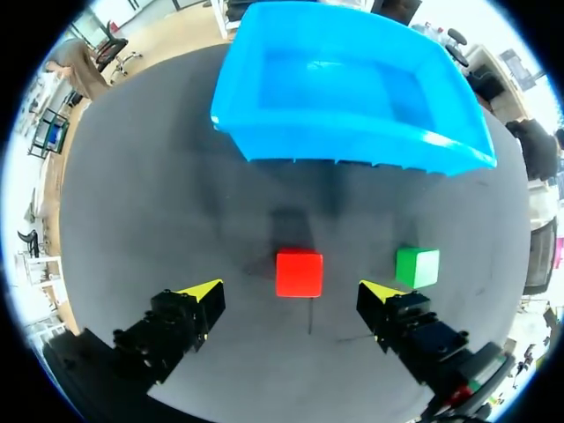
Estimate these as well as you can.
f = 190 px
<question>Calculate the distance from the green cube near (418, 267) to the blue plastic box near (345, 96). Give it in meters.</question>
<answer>approx. 0.167 meters</answer>
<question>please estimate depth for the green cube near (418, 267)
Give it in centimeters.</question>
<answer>approx. 11.5 centimeters</answer>
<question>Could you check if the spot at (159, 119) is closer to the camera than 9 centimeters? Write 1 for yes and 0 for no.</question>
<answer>0</answer>
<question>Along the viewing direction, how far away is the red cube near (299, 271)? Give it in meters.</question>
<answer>approx. 0.113 meters</answer>
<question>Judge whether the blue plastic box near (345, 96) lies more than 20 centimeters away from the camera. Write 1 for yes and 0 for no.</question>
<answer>0</answer>
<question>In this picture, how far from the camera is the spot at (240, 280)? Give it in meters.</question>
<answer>approx. 0.138 meters</answer>
